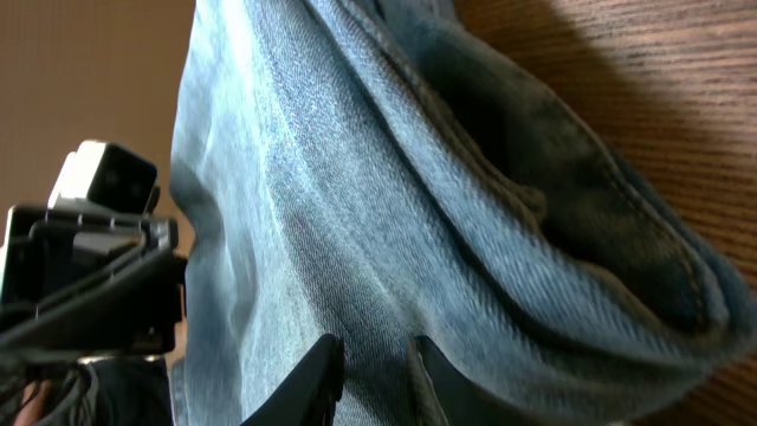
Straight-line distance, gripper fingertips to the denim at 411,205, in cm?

3.8cm.

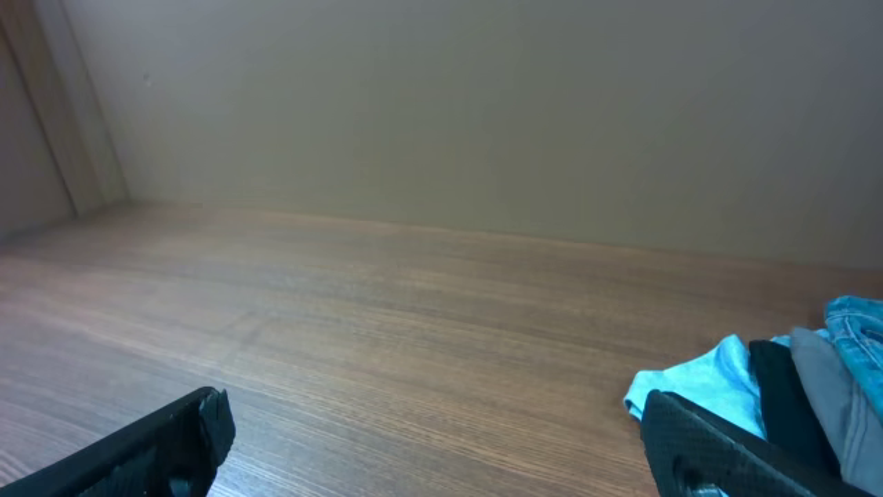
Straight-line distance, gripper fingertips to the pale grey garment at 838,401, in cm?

33.4cm.

